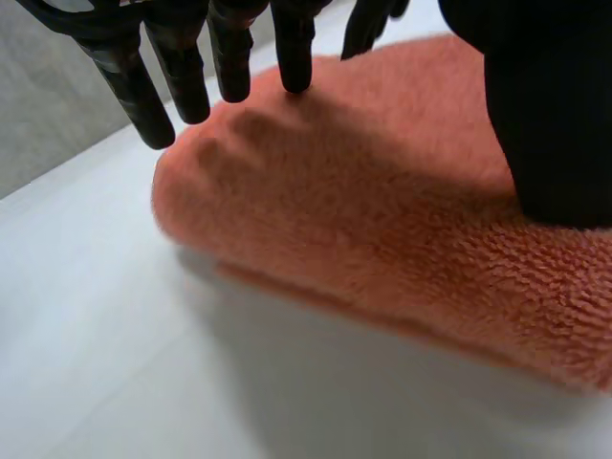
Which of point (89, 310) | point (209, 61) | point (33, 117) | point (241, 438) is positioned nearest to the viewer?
point (241, 438)

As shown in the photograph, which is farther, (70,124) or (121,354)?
(70,124)

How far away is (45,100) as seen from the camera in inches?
21.58

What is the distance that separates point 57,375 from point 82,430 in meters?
0.04

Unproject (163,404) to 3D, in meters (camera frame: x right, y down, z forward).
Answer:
(-0.057, 0.068, 0.149)

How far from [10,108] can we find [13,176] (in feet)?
0.32

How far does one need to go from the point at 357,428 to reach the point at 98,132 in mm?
638

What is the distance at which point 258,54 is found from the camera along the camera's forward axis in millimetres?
685

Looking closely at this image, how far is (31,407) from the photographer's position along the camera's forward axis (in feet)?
0.55

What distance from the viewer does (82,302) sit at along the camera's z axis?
223 mm

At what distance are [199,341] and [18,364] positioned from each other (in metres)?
0.11

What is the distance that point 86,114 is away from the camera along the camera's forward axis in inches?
22.98

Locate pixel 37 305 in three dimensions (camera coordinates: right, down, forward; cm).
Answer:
(-17.3, 4.7, 23.9)

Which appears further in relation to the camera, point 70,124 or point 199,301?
point 70,124

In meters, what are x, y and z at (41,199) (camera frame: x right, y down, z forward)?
(-0.317, -0.040, 0.444)

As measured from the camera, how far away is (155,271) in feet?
0.73

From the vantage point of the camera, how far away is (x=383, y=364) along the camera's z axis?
0.441 feet

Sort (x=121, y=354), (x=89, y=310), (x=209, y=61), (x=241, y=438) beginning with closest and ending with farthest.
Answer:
(x=241, y=438) < (x=121, y=354) < (x=89, y=310) < (x=209, y=61)

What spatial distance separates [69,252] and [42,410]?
14.9 centimetres

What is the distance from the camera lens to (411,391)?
125 mm

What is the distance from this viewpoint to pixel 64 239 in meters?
0.31

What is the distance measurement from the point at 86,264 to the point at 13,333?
2.26 inches

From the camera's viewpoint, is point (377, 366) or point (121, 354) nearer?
point (377, 366)
